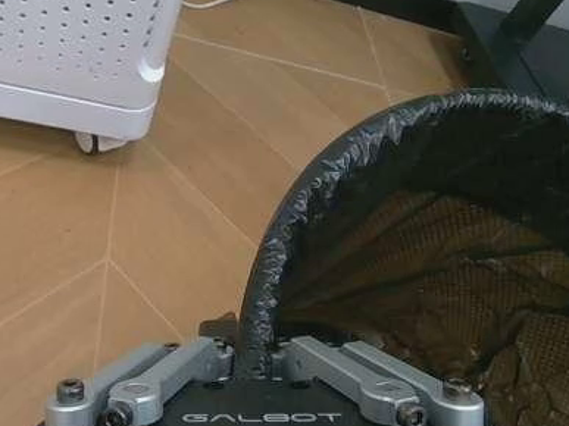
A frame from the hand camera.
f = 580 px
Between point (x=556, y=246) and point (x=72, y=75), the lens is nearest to point (x=556, y=246).
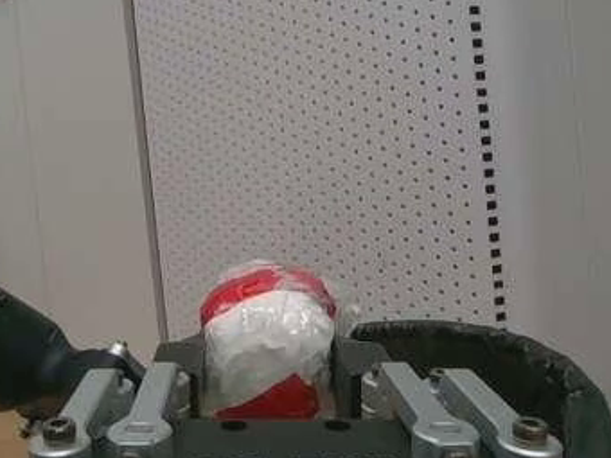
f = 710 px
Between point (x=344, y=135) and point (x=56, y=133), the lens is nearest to point (x=344, y=135).
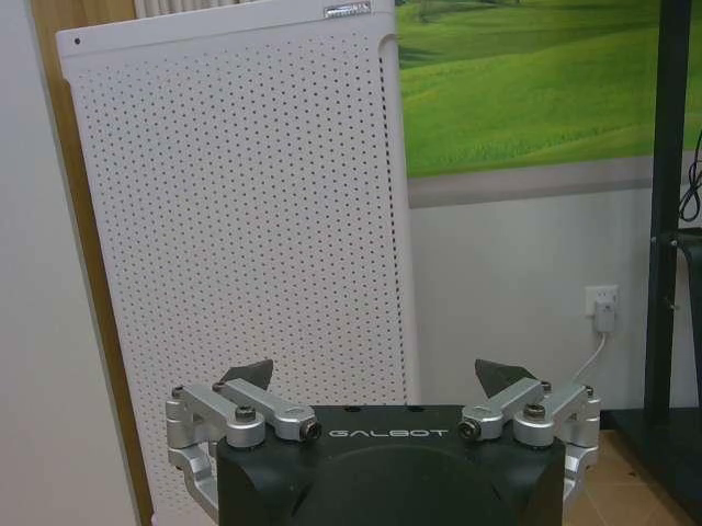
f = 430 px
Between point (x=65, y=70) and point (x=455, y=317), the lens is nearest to point (x=65, y=70).
